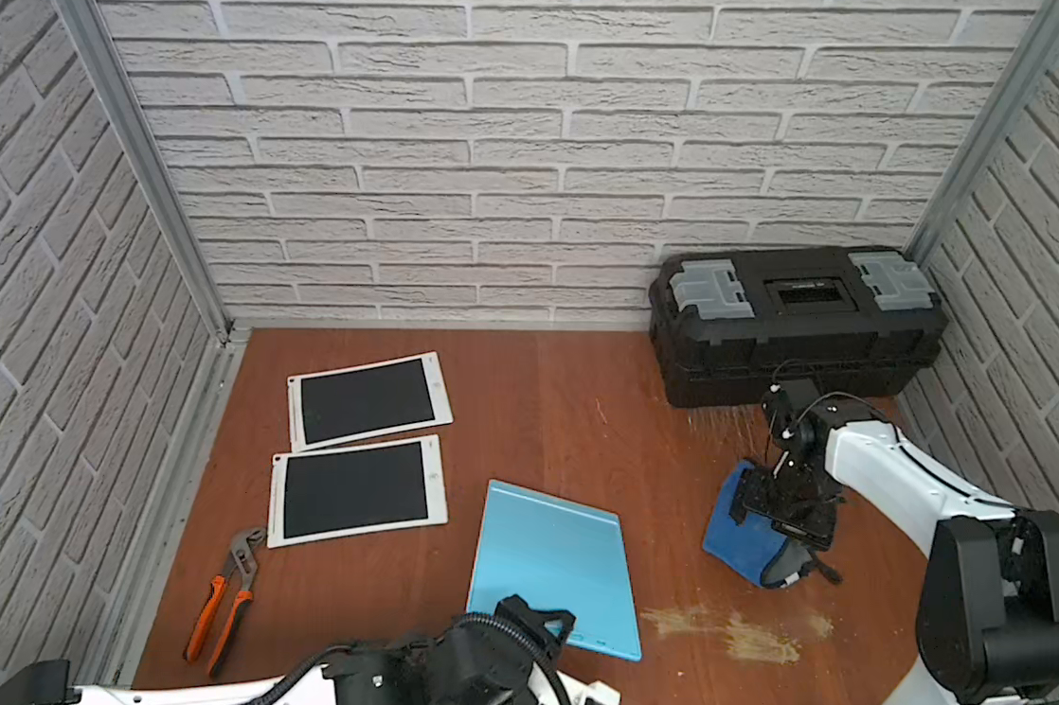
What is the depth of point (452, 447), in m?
1.071
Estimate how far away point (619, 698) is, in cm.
63.6
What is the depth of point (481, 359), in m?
1.194
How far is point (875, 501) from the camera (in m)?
0.617
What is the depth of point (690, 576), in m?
0.938
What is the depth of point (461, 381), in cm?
114.8
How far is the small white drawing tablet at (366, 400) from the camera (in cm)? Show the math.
Endpoints: (288, 414), (445, 386)
True size ≈ 25.6 cm
Size in the image = √((445 − 288)² + (414 − 386)²) = 159 px
Focal length ≈ 690 px
Distance from the camera = focal length × true size ÷ size in the image = 690 × 25.6 ÷ 159 = 111.1 cm
